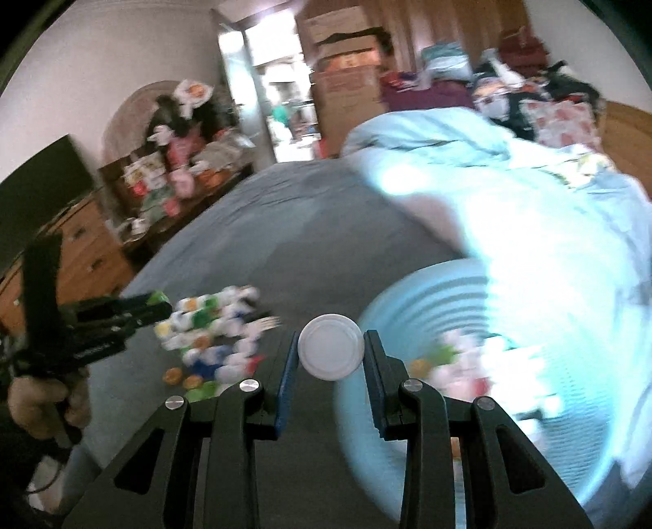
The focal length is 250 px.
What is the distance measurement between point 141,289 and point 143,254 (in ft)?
2.968

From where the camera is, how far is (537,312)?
262mm

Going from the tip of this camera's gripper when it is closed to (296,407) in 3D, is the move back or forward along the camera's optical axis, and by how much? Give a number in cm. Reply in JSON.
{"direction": "forward", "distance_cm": 16.4}

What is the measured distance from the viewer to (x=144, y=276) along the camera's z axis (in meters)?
0.605

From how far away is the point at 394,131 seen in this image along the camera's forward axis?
750 mm

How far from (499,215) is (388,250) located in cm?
25.7

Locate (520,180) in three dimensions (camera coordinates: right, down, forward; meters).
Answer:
(0.649, -0.314, 0.606)

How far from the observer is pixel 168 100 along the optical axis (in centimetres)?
122.3

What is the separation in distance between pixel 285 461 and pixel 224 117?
2331 mm

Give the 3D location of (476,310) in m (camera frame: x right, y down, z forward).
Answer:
(0.218, 0.052, 0.316)

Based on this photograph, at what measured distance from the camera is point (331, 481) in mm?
212

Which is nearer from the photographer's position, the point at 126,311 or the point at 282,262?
the point at 126,311

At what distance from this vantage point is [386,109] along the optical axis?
4.110ft

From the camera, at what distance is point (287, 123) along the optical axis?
3974 millimetres

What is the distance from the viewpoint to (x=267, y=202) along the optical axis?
33.05 inches

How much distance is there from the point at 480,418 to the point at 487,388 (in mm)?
267

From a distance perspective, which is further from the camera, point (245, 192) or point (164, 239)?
point (164, 239)

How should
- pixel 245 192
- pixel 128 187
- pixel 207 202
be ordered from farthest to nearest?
pixel 207 202
pixel 128 187
pixel 245 192

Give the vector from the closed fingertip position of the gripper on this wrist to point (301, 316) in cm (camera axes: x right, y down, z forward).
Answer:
(-4.3, 3.5, 29.5)

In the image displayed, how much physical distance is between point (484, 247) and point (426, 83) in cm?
135.7

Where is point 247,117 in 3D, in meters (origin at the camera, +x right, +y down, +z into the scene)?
(-0.756, -1.508, 1.971)

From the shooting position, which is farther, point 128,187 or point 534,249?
point 128,187

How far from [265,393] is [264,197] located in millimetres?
903

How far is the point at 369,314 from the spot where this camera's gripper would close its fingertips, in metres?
0.153

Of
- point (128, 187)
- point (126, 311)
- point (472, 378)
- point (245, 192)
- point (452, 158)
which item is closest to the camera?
point (126, 311)

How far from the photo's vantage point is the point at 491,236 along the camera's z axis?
0.400m

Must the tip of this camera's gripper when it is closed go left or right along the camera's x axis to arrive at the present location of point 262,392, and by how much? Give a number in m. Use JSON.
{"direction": "left", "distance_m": 0.022}
